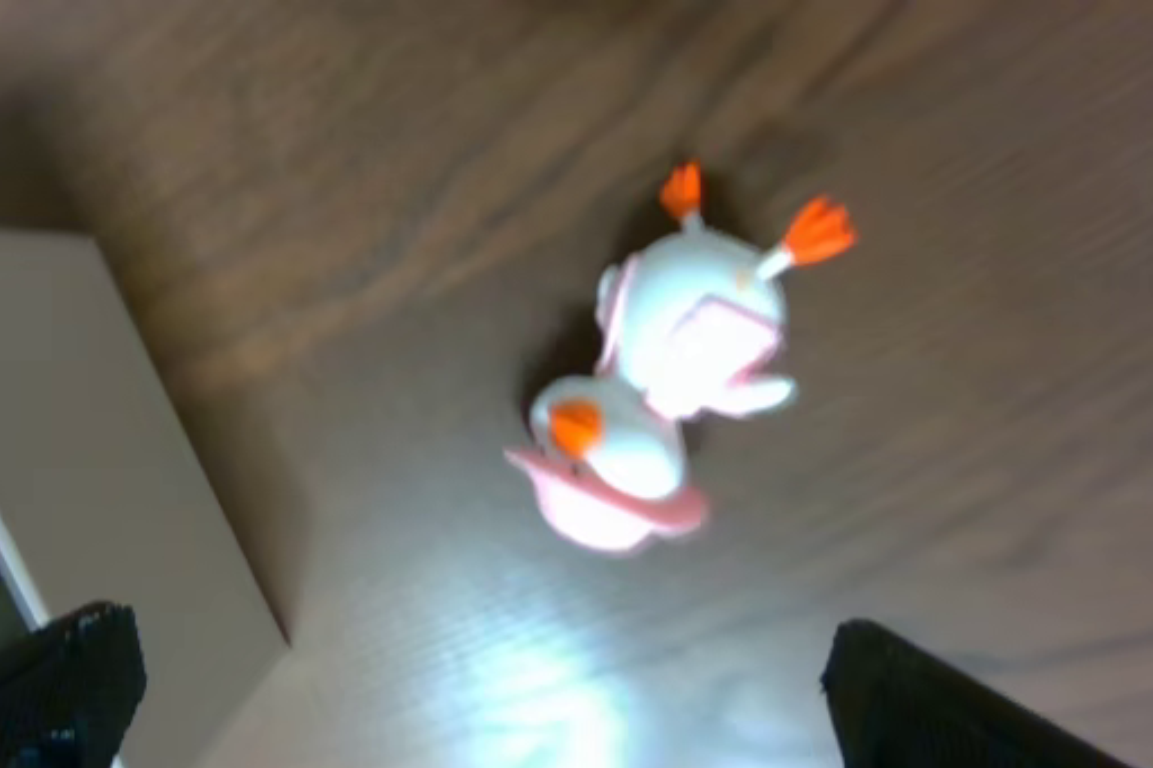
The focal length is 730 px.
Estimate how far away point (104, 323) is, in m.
0.267
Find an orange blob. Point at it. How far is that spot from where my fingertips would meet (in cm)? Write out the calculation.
Where the fingertips would meet: pixel (476, 670), depth ~ 9.5 cm
Orange blob: pixel (577, 420), depth ~ 22.2 cm
Forward = object depth - fingertip depth = 22.2 - 9.5 = 12.7 cm
Right of the fingertips ~ 3.1 cm
Down from the fingertips ~ -2.9 cm
Total distance = sqrt(forward**2 + right**2 + down**2) = sqrt(12.7**2 + 3.1**2 + (-2.9)**2) = 13.4 cm
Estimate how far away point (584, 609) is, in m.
0.281
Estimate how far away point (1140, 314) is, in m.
0.237
